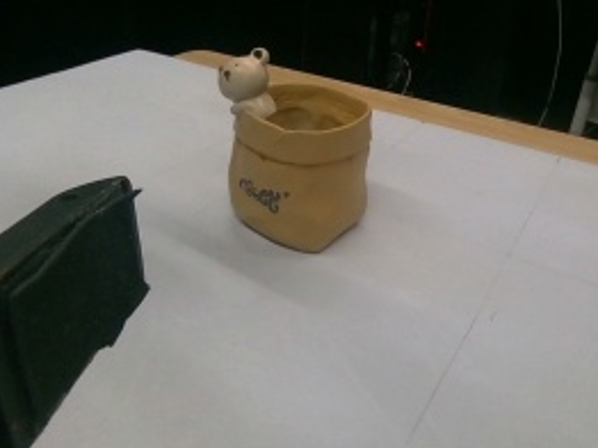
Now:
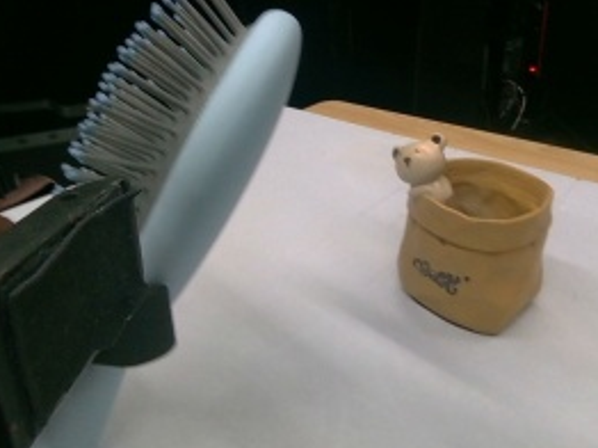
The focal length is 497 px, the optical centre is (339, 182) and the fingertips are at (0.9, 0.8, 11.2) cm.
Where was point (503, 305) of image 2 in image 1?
[321, 220]
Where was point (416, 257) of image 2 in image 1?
[241, 177]
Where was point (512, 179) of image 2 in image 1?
[338, 102]
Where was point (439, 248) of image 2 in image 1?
[260, 164]
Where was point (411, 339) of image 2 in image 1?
[234, 258]
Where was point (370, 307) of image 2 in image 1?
[198, 231]
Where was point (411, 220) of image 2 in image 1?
[237, 140]
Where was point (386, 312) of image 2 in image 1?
[215, 235]
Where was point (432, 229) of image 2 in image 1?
[253, 146]
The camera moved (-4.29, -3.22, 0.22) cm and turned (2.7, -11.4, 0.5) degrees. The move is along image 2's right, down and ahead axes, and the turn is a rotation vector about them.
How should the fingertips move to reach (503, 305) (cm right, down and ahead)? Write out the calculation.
Same point in image 1: (321, 220)
Lens distortion: small
Corrected for the turn = (321, 220) rotated by (-2.7, 11.4, -0.5) degrees = (421, 244)
Shift in x = 421 - 503 = -82 px
Pixels from centre = 421 - 339 = 82 px
Depth = (focal length * move right - pixels from centre * move ahead) / shift = (497 * (-4.29) - 82 * 0.22) / (-82) = (-2132.13 - 18.04) / (-82) = -2150.17 / (-82) = 26.2 cm
Right of the camera = (x - centre x) * depth / focal length = (503 - 339) * 26.2 / 497 = 8.6 cm
Down from the camera = (y - centre y) * depth / focal length = (305 - 182) * 26.2 / 497 = 6.5 cm
Offset = (right, down, depth) - fingertips = (8.6, 6.5, 26.2) - (0.9, 0.8, 11.2) = (7.7, 5.7, 15.0) cm
Is that point where the fingertips would close? no
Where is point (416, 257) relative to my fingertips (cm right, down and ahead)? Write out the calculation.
Same point in image 1: (241, 177)
Lens distortion: small
Corrected for the turn = (241, 177) rotated by (-2.7, 11.4, -0.5) degrees = (341, 201)
Shift in x = 341 - 416 = -75 px
Pixels from centre = 341 - 339 = 2 px
Depth = (focal length * move right - pixels from centre * move ahead) / shift = (497 * (-4.29) - 2 * 0.22) / (-75) = (-2132.13 - 0.44) / (-75) = -2132.57 / (-75) = 28.4 cm
Right of the camera = (x - centre x) * depth / focal length = (416 - 339) * 28.4 / 497 = 4.4 cm
Down from the camera = (y - centre y) * depth / focal length = (257 - 182) * 28.4 / 497 = 4.3 cm
Offset = (right, down, depth) - fingertips = (4.4, 4.3, 28.4) - (0.9, 0.8, 11.2) = (3.5, 3.5, 17.2) cm
Is that point where the fingertips would close? no
